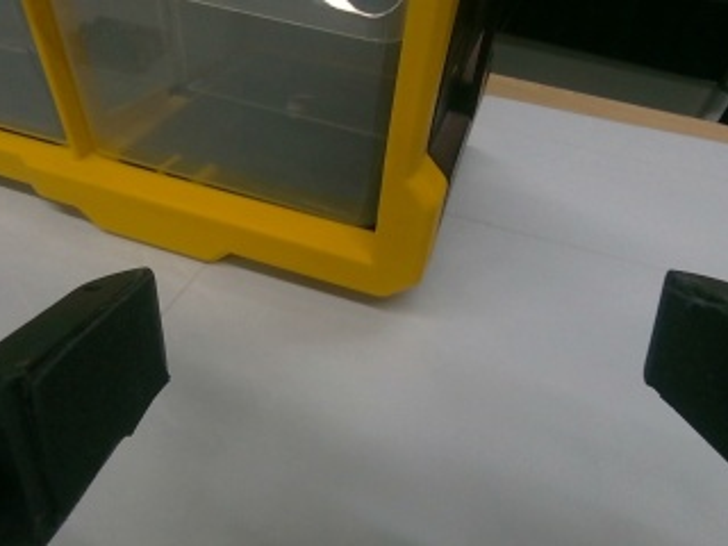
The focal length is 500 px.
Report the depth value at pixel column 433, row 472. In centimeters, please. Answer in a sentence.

Seen from the camera, pixel column 433, row 472 lies at a depth of 13.6 centimeters.

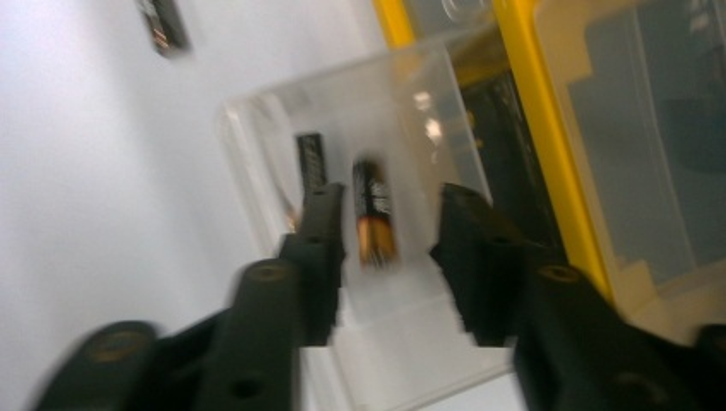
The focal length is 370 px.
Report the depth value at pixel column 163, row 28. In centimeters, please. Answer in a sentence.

Seen from the camera, pixel column 163, row 28 lies at a depth of 19.2 centimeters.

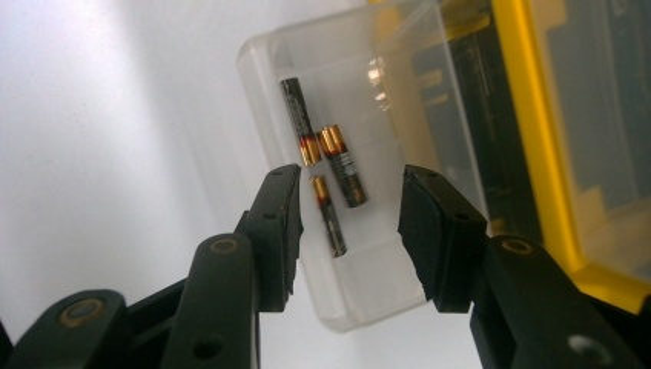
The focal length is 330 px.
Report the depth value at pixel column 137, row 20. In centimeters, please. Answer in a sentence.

Seen from the camera, pixel column 137, row 20 lies at a depth of 19.9 centimeters.

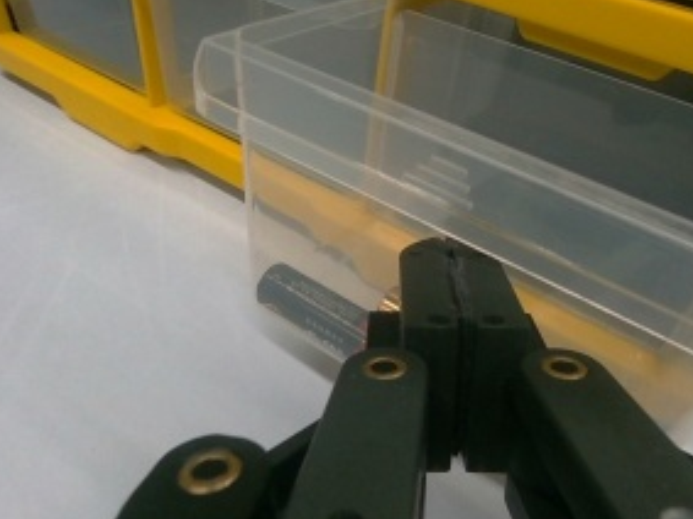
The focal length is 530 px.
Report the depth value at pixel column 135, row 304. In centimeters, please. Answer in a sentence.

Seen from the camera, pixel column 135, row 304 lies at a depth of 19.7 centimeters.

